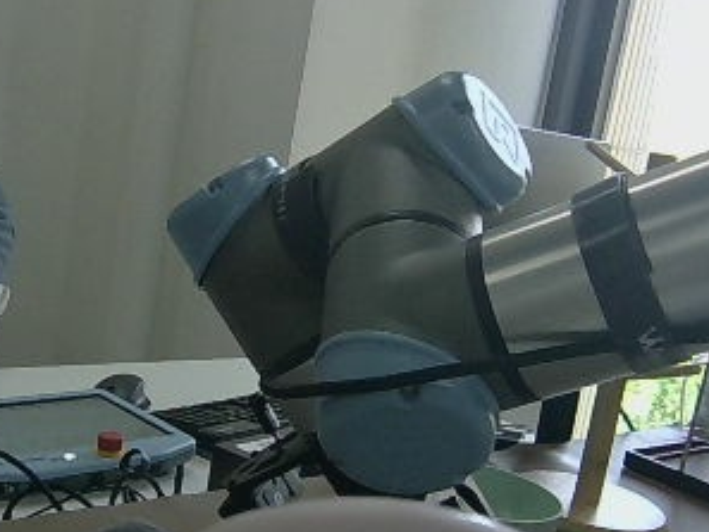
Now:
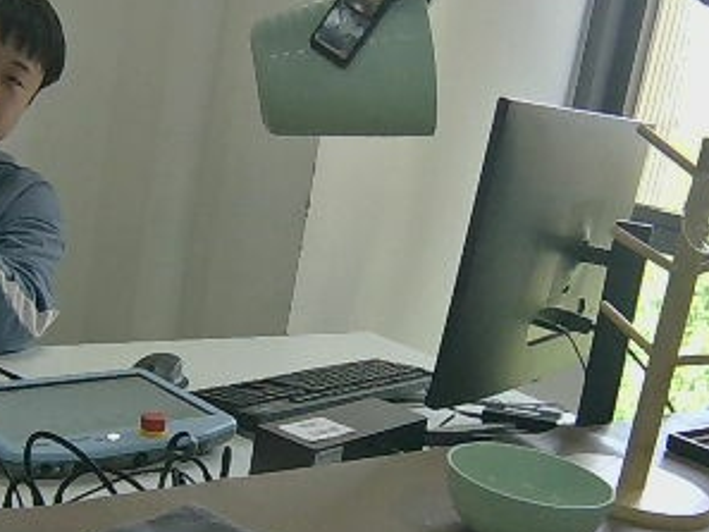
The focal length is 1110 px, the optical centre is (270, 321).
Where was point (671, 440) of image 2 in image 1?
[629, 457]
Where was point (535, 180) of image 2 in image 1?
hidden
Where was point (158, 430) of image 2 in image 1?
[115, 450]
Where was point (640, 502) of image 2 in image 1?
[595, 518]
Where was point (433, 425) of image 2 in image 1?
hidden
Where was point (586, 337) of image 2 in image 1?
hidden
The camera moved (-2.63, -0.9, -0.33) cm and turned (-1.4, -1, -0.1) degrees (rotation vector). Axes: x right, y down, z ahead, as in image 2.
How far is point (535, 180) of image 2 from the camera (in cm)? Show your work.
In image 1: hidden, so can't triangulate
Depth by eye ≈ 111.2 cm
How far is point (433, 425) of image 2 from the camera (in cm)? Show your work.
In image 1: hidden, so can't triangulate
Depth by eye ≈ 136.2 cm
